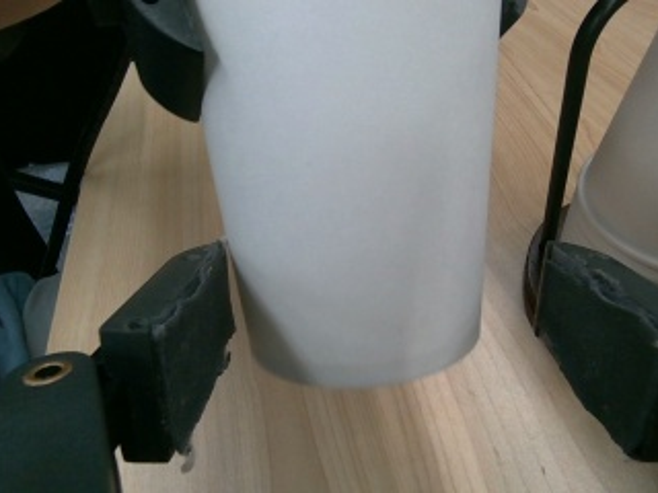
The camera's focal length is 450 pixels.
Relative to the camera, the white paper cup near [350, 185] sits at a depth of 3.4 inches.
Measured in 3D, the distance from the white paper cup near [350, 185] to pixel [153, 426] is 2.1 inches.
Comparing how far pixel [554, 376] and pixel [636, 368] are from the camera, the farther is pixel [554, 376].
